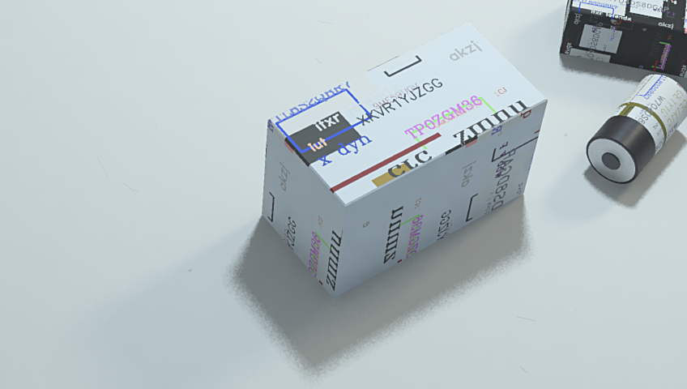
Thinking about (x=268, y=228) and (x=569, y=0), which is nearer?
(x=268, y=228)

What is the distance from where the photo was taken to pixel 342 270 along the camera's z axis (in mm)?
854

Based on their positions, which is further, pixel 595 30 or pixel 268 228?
pixel 595 30

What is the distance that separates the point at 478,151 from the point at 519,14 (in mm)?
184

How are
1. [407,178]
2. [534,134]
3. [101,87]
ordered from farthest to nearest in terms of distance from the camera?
[101,87] > [534,134] > [407,178]

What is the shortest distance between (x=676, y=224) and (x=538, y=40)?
15.1 cm

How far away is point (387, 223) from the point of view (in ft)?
2.79

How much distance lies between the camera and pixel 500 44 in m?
1.00

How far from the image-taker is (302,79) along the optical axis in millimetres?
966

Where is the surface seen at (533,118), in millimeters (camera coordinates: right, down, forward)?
(99, -39, 869)

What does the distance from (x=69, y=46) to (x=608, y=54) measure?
1.040 ft

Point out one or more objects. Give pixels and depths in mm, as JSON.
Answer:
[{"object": "box", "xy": [399, 156], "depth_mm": 831}]

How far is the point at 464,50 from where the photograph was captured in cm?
88.1

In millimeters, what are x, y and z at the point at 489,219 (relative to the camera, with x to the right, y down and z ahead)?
(80, 14, 912)

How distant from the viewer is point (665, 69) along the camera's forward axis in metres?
0.99

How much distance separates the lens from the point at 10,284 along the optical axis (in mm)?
861

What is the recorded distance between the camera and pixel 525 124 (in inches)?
34.16
